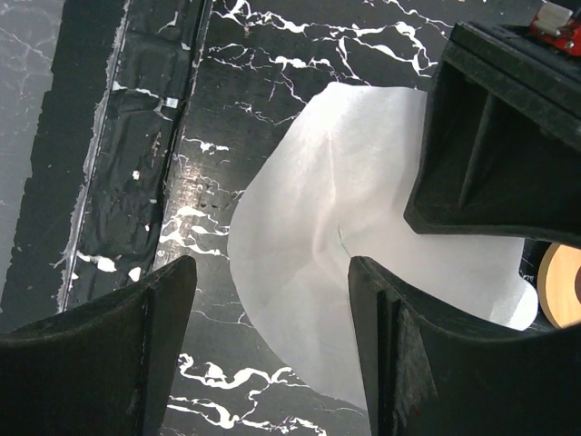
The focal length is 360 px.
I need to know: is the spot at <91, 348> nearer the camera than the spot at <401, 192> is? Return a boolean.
true
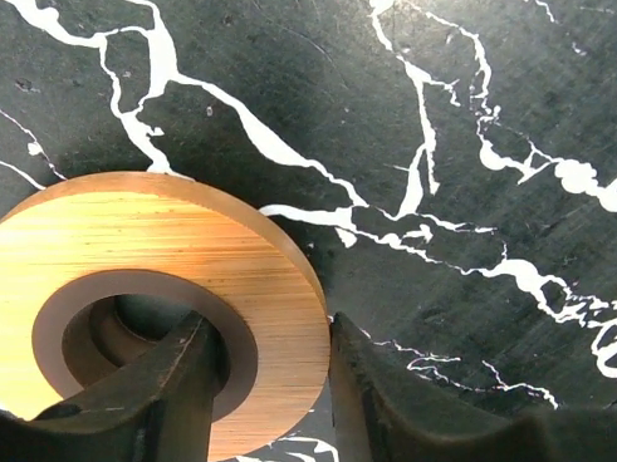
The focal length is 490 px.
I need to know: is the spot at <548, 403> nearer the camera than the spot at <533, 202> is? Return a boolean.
false
